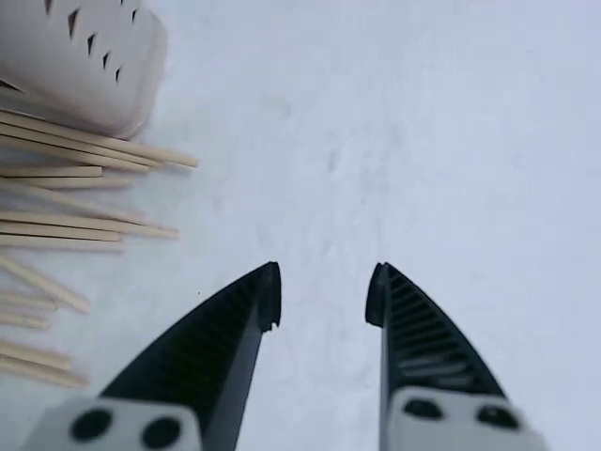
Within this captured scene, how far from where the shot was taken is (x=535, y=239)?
10.11 inches

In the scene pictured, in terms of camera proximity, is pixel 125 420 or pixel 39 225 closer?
pixel 125 420

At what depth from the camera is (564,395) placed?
10.19 inches

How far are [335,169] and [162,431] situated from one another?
0.621 ft

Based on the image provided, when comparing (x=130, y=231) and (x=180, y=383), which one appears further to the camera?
(x=130, y=231)

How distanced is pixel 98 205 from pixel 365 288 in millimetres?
155

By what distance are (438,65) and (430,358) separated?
20.6cm

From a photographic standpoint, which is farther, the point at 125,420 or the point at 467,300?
the point at 467,300

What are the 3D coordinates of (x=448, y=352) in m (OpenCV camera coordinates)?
(0.033, 0.029, 0.093)

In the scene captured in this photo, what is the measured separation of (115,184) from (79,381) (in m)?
0.11

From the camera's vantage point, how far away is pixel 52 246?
22.6cm

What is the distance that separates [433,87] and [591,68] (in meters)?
0.10

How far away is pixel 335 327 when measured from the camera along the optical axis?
245 mm

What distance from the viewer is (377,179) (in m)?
0.25

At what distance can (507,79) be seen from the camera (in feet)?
0.84

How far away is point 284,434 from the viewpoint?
242mm

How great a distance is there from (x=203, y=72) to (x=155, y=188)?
0.227ft

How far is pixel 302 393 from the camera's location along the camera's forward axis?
24.3 cm

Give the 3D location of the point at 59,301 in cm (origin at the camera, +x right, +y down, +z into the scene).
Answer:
(-12.6, 4.4, 22.8)

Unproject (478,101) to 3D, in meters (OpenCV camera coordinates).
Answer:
(0.108, -0.070, 0.253)

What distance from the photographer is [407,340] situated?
97mm
